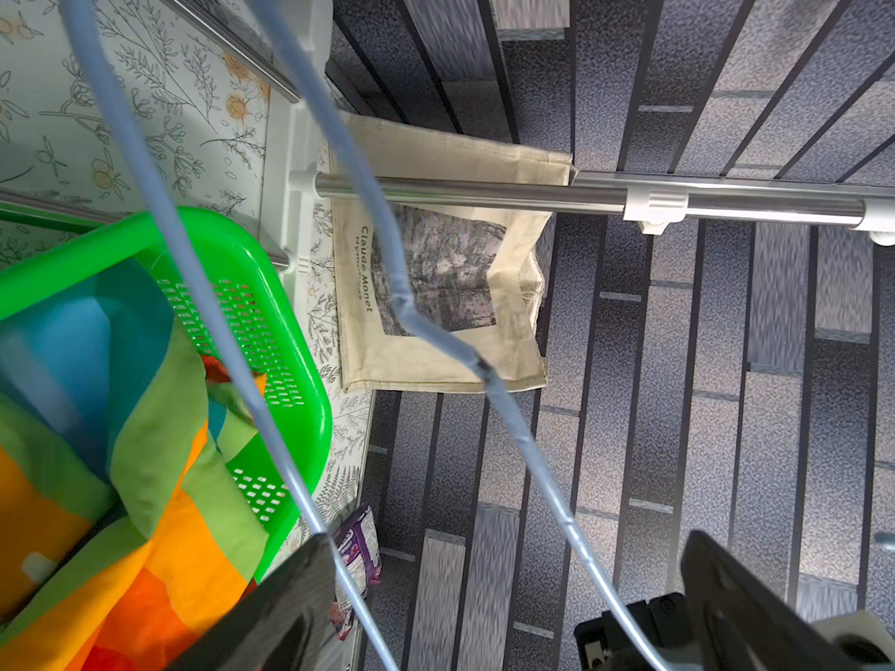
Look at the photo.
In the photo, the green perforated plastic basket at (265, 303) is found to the left of the gripper.
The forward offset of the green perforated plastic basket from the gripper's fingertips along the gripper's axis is 213 mm.
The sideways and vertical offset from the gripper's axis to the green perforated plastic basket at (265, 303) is 188 mm left and 27 mm down.
